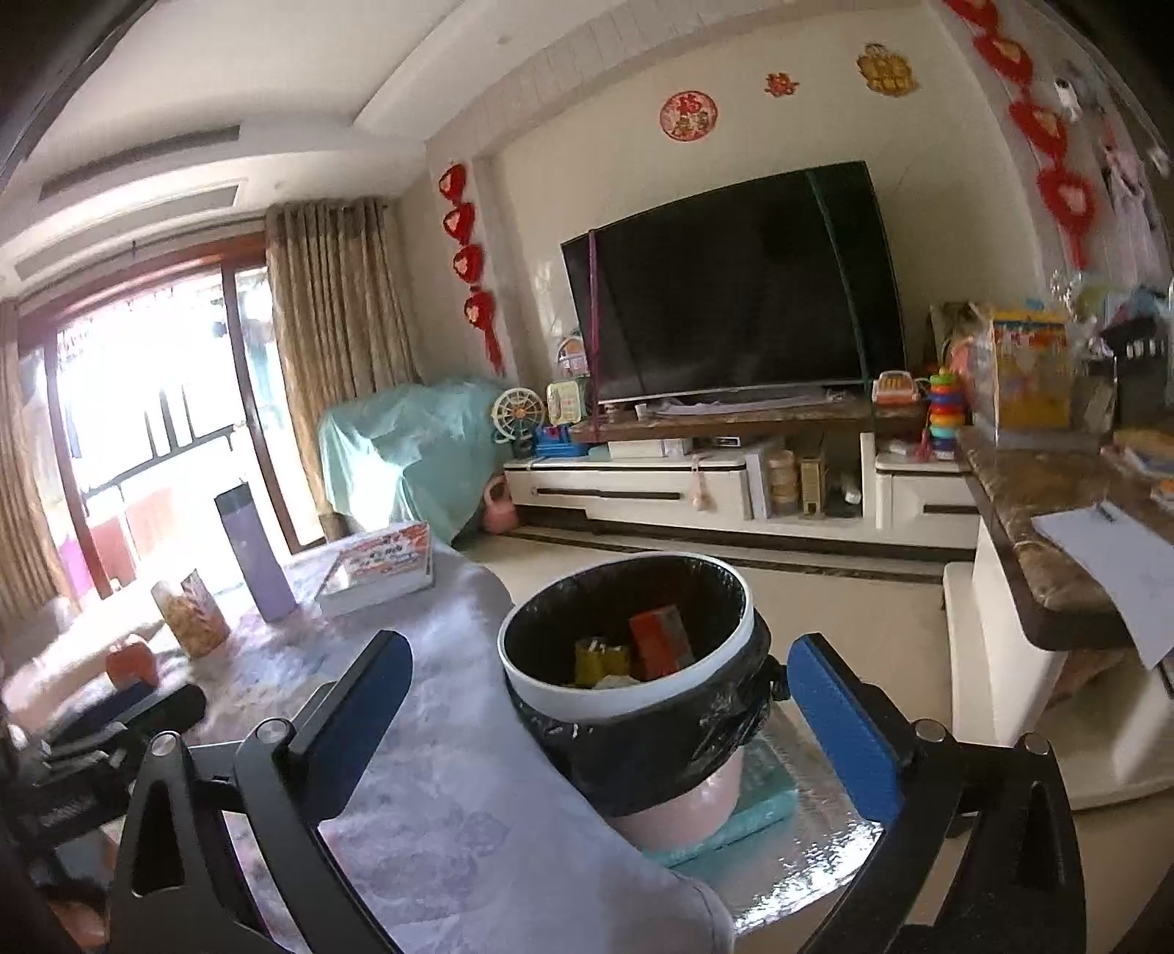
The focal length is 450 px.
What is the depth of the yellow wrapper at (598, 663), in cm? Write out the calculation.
True size ≈ 4.9 cm
Edges: (575, 663), (630, 663)
Apparent size = 630 − 575 = 55 px
Depth = focal length × true size / apparent size = 450 × 4.9 / 55 = 40.1 cm
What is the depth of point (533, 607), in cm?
38.4
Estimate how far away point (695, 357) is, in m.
1.450
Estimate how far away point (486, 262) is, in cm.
193.4
